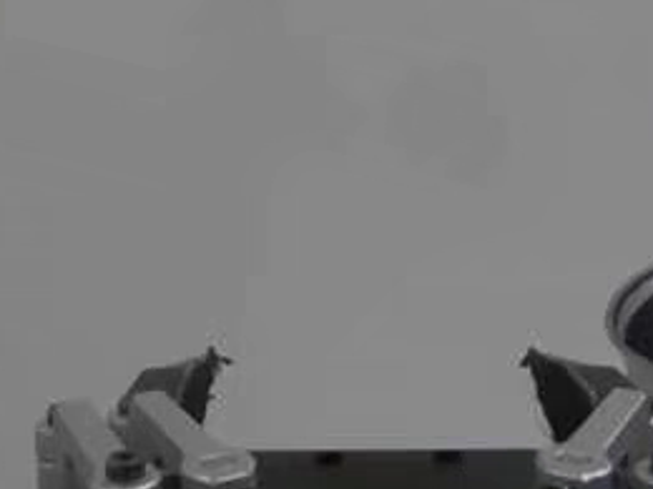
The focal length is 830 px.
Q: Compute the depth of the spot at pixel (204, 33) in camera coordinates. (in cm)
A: 61.7
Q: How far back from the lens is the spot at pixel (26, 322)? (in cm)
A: 65.5
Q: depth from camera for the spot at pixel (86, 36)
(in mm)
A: 612
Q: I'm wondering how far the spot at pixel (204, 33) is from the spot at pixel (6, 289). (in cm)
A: 25.2
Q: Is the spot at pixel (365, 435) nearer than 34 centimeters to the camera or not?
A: no
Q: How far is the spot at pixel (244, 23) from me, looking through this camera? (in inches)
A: 24.3
